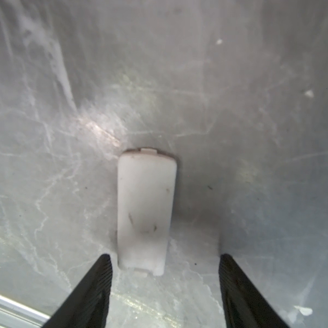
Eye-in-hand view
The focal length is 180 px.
Input: Tell me the distance between the camera and the white cover @ x=147, y=210. Use m. Round it. Reply in plain English.
Output: It's roughly 0.08 m from the lens.
Input: How far should the hand move laterally to line up with the white cover @ x=147, y=210? Use m. Round it. Reply in plain English.
Output: Approximately 0.01 m to the left.
Input: What is the up/down distance the TCP must travel in the tool frame to align with the white cover @ x=147, y=210? Use m. Round it. Reply in plain English.
Output: Approximately 0.03 m up.
